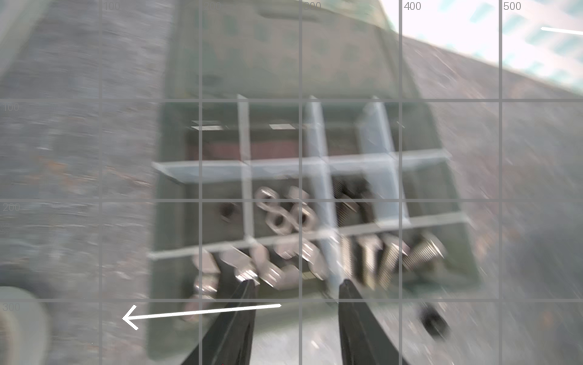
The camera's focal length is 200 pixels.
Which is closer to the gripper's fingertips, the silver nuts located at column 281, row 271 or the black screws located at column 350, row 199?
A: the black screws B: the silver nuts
B
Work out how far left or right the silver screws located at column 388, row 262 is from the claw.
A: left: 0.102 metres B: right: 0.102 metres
B
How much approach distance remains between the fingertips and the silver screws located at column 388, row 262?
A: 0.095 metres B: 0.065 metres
A
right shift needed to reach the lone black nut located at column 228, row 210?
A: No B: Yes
A
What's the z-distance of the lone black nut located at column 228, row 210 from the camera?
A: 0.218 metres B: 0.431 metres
A
